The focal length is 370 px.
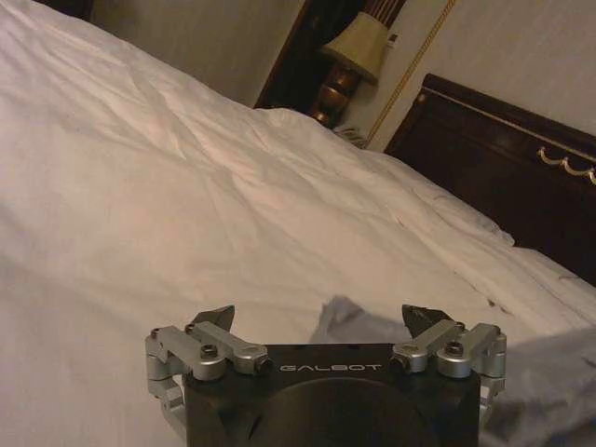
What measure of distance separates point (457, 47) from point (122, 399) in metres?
2.482

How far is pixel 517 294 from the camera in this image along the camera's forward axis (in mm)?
756

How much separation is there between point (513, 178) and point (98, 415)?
1.978 meters

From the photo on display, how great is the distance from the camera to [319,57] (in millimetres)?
3239

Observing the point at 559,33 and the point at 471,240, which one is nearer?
the point at 471,240

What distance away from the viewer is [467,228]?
3.486 feet

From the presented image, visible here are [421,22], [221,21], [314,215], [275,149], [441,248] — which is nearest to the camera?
[314,215]

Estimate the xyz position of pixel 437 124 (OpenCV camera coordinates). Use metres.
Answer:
(0.793, -0.596, 2.098)

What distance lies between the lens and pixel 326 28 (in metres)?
3.207

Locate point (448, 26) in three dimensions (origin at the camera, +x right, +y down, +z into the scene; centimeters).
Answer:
(90.5, -122.2, 220.3)

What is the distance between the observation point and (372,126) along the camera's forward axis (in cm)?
251.9

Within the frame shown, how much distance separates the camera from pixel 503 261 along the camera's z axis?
86.6 centimetres

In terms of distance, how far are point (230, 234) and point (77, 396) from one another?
23.8 cm

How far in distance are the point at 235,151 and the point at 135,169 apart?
333 mm

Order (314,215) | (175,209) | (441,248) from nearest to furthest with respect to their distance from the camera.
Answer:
(175,209), (314,215), (441,248)

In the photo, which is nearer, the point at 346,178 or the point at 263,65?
the point at 346,178

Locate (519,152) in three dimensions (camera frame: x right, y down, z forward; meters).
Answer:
(1.064, -0.367, 1.759)

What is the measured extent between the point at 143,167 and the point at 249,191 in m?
0.182

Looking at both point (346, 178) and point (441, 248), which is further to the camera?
point (346, 178)

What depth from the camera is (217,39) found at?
123.99 inches

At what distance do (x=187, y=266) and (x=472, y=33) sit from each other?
7.750 ft

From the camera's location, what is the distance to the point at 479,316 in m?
0.636

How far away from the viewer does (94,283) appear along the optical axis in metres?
0.264
